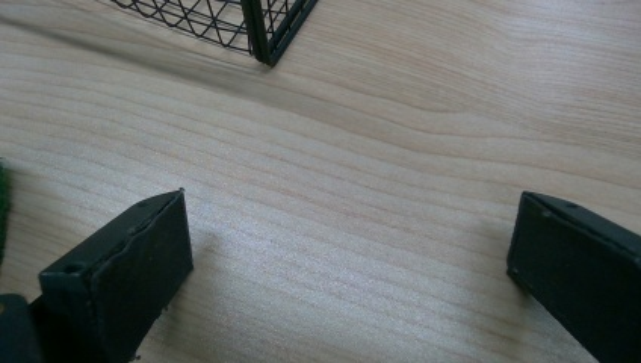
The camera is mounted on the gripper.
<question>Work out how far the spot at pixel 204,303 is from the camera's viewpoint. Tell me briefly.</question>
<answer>That's 3.6 inches.</answer>
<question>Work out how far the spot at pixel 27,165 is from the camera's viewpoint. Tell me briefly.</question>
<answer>That's 4.4 inches.</answer>
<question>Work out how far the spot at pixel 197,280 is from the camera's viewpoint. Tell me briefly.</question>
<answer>That's 3.7 inches.</answer>
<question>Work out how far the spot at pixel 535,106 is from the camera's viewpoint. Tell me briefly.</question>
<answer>That's 4.8 inches.</answer>
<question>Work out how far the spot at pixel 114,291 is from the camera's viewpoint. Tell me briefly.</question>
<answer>That's 2.2 inches.</answer>
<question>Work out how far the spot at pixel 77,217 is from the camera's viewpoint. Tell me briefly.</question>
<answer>That's 4.0 inches.</answer>
